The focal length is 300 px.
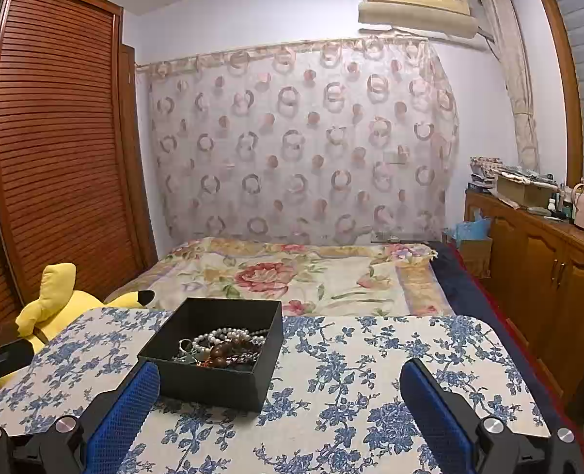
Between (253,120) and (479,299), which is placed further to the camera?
(253,120)

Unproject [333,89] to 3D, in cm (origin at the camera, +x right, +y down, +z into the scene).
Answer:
(29.9, -105.7, 193.4)

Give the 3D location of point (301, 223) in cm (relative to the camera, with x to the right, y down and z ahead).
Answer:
(6.8, -9.8, 222.8)

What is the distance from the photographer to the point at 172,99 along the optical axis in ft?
6.718

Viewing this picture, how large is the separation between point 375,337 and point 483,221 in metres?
1.708

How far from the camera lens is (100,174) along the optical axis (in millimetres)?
1095

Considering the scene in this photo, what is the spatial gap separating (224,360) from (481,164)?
222.6 centimetres

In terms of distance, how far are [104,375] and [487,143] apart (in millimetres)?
2510

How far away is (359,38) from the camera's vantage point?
178.8 cm

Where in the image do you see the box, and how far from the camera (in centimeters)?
[216,386], 24.6 centimeters

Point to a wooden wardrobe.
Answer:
(15, 156)

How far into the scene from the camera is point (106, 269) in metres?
1.119

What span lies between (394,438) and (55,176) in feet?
3.981

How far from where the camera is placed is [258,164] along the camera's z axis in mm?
2140

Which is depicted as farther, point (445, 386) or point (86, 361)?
point (86, 361)

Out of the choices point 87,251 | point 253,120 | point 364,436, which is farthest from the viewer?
point 253,120

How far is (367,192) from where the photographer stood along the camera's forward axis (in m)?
2.105

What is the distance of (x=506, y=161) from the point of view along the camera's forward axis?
1832 millimetres

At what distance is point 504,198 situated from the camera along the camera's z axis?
1.477 metres

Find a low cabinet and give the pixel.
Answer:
(572, 272)
